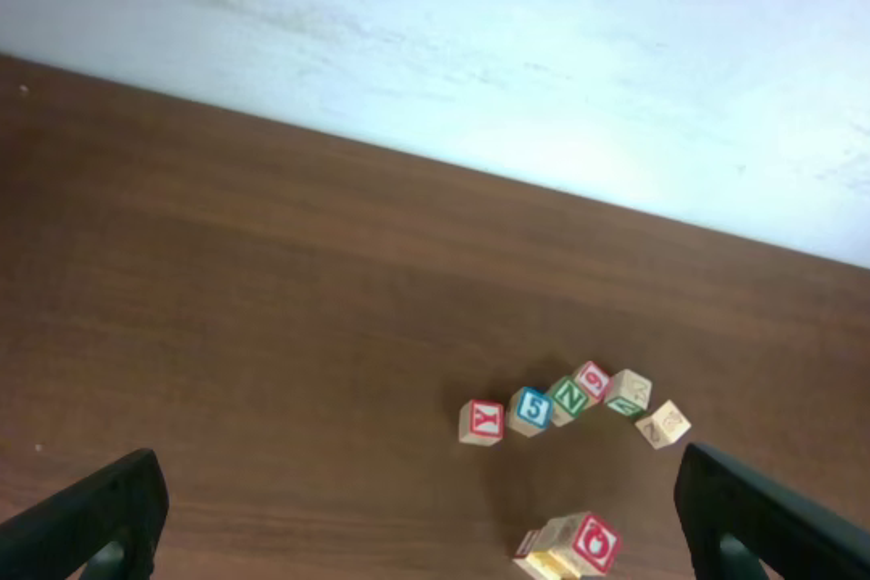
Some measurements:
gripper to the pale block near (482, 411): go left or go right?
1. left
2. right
2
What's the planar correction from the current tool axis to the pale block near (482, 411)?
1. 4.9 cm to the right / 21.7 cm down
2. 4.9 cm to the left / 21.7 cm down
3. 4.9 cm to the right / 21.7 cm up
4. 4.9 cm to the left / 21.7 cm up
1
